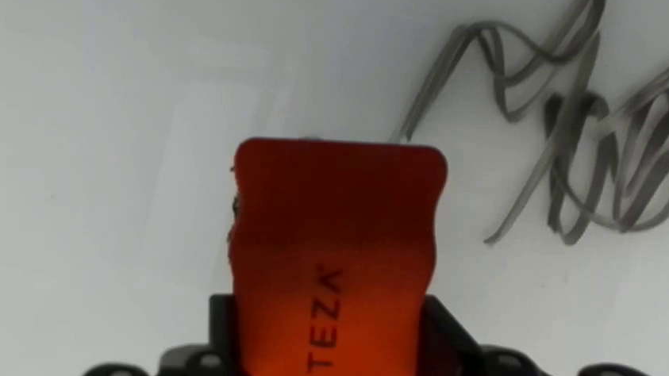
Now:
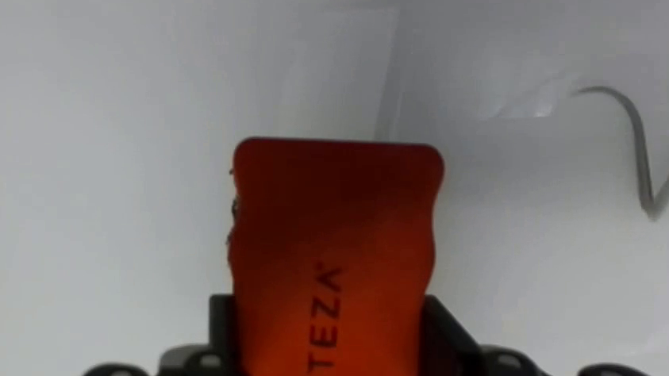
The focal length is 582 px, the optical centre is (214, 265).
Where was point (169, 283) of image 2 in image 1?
out of view
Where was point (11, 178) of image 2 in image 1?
out of view
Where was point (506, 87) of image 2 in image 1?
[266, 127]
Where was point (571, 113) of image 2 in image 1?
hidden
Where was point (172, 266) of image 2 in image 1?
[3, 250]
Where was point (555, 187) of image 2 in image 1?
hidden
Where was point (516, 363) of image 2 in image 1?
on the gripper
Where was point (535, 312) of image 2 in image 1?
hidden
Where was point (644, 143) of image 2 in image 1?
hidden
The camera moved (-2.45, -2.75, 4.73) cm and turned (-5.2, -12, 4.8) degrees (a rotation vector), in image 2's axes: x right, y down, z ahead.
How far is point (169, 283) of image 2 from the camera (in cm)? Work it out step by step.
Same point in image 1: out of view, so can't triangulate
Depth by eye ≈ 24.4 cm
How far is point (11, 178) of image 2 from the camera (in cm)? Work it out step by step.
Same point in image 1: out of view, so can't triangulate
Depth by eye ≈ 26.8 cm
